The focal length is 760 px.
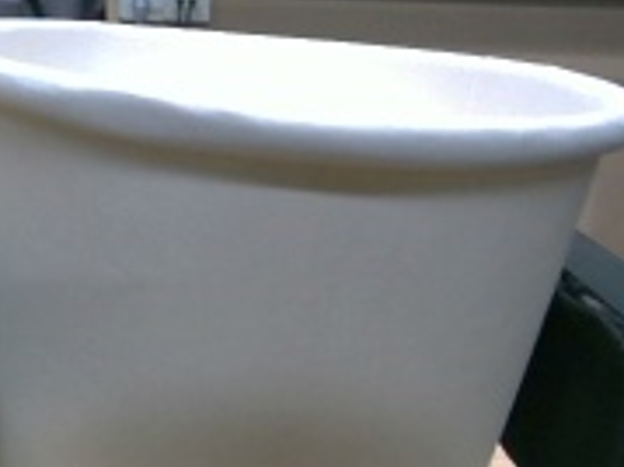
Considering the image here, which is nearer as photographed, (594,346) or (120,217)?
(120,217)

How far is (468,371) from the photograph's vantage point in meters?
0.069

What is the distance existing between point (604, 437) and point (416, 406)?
2.2 centimetres

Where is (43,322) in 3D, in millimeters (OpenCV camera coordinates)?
(-23, 8, 63)

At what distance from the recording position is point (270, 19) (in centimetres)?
141.2

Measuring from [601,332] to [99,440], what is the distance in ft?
0.158

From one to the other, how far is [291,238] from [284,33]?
1423mm

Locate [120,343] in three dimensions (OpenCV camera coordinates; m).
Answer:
(-0.016, 0.009, 0.060)

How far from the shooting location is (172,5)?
1370 millimetres

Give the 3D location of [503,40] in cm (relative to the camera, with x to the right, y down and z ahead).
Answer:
(34.2, -35.6, 147.0)

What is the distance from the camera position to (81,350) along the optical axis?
0.062 meters

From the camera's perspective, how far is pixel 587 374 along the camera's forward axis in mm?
80

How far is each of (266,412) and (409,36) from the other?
1451 millimetres

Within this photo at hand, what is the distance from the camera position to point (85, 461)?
2.64 inches

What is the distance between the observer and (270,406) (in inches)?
2.43

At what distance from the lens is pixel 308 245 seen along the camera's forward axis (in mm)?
55

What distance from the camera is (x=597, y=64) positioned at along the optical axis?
150.9cm

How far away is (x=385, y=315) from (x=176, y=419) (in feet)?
0.063
